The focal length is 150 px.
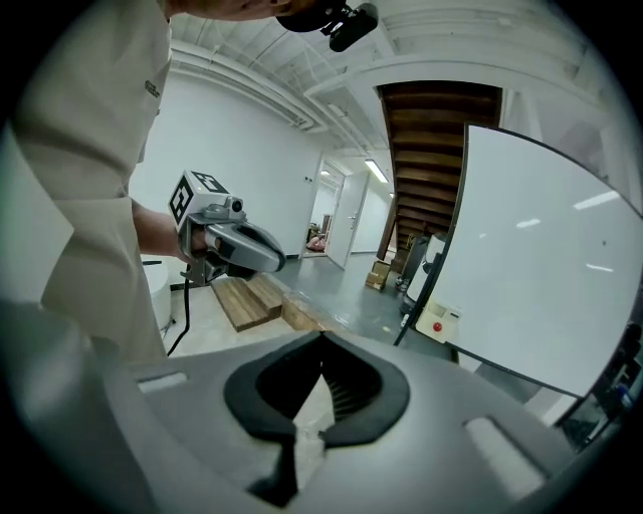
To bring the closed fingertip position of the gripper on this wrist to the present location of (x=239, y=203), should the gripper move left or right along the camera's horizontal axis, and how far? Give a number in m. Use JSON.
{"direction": "left", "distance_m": 0.126}

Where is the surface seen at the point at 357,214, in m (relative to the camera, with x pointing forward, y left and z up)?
(2.770, -0.640, 0.789)

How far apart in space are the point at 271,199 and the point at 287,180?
0.413 m

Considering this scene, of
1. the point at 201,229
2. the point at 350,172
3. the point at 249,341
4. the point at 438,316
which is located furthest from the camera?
the point at 350,172

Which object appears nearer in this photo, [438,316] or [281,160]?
[438,316]

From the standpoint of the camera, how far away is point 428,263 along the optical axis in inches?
56.37

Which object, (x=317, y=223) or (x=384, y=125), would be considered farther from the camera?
(x=317, y=223)

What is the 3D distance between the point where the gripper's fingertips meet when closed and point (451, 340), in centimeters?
67.0

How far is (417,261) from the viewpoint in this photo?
7.324 feet

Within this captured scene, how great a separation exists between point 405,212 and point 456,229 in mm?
2392

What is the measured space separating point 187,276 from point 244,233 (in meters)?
0.120

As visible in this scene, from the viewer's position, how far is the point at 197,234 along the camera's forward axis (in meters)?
0.165

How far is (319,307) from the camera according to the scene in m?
1.497

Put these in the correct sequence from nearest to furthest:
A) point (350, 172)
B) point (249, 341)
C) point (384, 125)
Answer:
point (249, 341)
point (384, 125)
point (350, 172)

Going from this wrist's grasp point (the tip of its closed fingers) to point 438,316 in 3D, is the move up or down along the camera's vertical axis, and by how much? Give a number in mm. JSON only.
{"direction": "down", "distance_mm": 163}

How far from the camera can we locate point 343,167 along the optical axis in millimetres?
3032

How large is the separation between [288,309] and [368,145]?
287.8 cm

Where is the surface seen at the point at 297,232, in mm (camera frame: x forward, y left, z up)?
(2704, 463, 428)

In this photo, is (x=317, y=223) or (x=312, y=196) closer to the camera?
(x=312, y=196)

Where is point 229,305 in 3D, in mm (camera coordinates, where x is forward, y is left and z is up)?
(1391, 980, -522)

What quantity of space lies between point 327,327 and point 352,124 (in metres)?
2.583

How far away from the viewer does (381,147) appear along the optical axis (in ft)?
7.459

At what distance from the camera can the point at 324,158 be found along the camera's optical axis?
2.536 m

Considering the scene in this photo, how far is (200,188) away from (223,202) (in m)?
0.045

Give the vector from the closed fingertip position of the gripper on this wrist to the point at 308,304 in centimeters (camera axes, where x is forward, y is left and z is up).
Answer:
(137.5, 13.9, -44.1)

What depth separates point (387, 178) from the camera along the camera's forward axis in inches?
130.01

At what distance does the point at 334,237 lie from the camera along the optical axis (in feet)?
11.066
